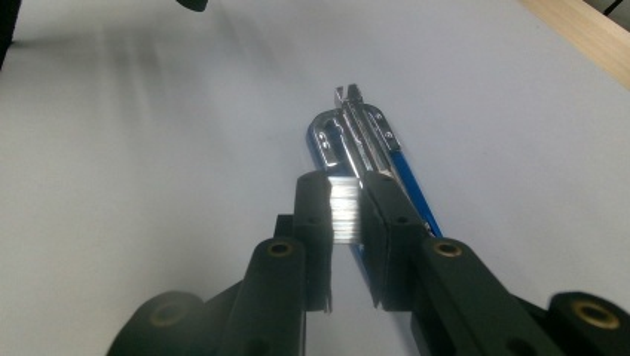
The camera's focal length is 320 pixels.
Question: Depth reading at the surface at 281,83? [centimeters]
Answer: 27.3 centimeters from the camera.

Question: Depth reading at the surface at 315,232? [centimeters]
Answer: 7.5 centimeters from the camera.

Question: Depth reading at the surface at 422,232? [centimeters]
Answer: 7.2 centimeters from the camera.

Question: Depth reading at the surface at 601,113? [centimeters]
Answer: 24.4 centimeters from the camera.

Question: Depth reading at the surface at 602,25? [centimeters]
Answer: 33.6 centimeters from the camera.

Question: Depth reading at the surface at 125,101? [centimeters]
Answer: 26.6 centimeters from the camera.

